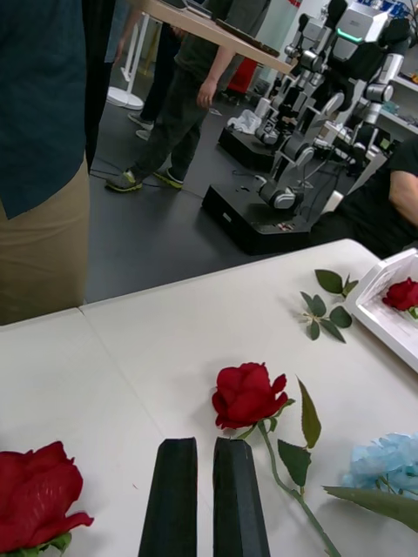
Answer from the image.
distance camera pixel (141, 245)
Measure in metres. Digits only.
1.86
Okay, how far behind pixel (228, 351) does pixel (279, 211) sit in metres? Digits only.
2.05
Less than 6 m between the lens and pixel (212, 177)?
yes
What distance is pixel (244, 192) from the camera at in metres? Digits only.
2.54
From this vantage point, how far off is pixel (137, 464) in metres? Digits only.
0.33
